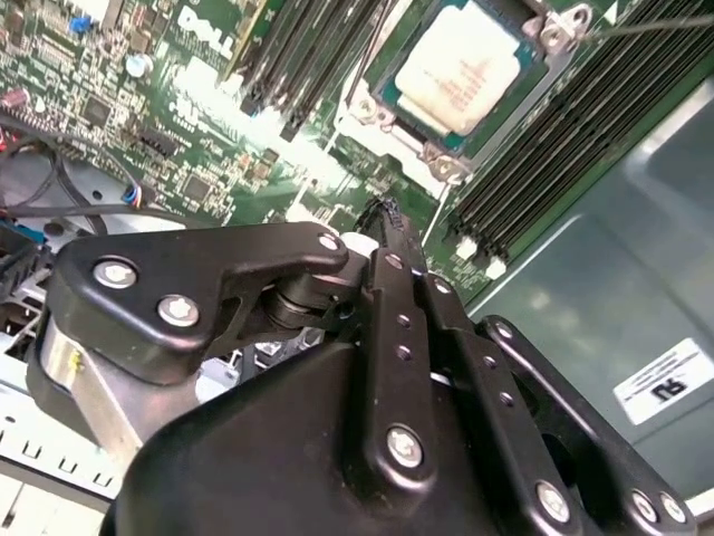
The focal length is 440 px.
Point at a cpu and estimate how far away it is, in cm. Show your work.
Location: (463, 76)
Edges: (418, 40), (499, 99)
Apparent span = sqrt((499 - 418)**2 + (99 - 40)**2) = 100 px
Real span ~ 4.4 cm
Distance = focal length * real span / apparent span = 440 * 4.4 / 100 = 19.4 cm
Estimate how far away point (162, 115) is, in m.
0.216
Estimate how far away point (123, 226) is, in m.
0.265
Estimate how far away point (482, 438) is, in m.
0.080
